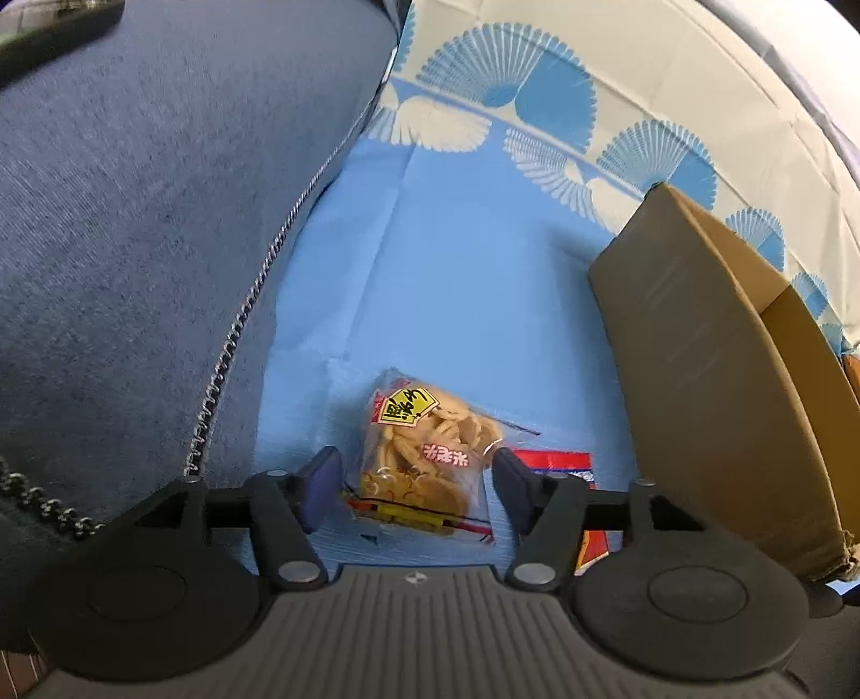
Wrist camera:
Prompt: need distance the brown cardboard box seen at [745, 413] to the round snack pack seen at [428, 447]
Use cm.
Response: 18.7

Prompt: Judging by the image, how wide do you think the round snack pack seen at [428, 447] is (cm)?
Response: 4.5

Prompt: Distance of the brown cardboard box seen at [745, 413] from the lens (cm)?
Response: 17.3

